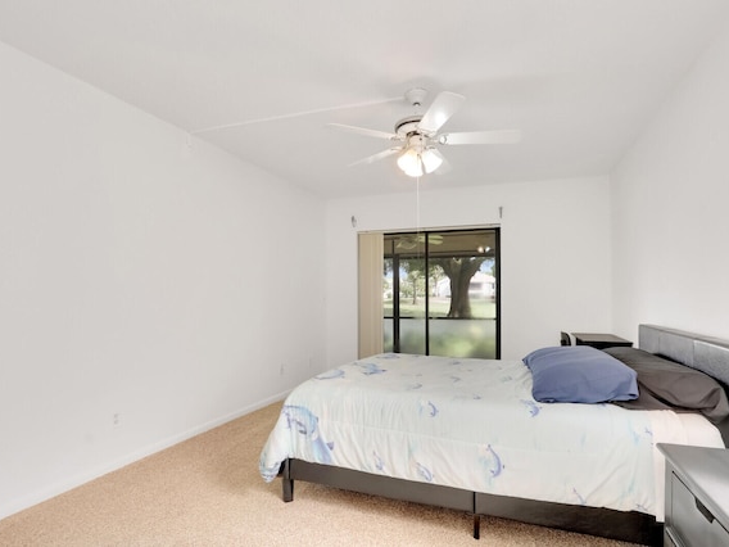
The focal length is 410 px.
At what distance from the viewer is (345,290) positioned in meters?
5.75

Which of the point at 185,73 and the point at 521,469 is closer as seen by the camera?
the point at 521,469

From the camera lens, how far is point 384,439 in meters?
2.26

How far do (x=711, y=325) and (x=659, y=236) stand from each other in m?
1.02

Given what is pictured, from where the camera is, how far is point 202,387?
3.65 meters

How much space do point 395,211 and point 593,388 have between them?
149 inches

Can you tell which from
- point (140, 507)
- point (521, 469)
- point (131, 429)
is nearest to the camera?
point (521, 469)

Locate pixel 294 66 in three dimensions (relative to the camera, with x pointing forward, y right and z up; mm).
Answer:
(2427, -408, 1214)

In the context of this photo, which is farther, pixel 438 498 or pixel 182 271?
pixel 182 271

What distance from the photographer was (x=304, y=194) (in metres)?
5.33

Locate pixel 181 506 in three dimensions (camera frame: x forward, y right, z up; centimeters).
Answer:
(239, -105, -134)

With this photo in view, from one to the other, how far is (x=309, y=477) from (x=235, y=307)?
2.07m

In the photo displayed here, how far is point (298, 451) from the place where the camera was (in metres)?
2.43

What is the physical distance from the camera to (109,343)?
2.88 m

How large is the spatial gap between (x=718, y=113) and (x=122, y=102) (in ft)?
11.9

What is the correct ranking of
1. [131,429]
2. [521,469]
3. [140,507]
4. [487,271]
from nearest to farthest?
[521,469]
[140,507]
[131,429]
[487,271]

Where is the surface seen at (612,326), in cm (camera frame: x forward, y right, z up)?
(449, 273, -58)

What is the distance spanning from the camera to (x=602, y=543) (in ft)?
6.58

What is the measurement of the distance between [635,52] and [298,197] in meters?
3.75

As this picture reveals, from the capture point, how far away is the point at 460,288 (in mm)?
5531

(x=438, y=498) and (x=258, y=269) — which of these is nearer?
(x=438, y=498)

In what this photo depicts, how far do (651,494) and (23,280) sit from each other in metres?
3.42

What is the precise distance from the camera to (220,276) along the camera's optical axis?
3866 mm
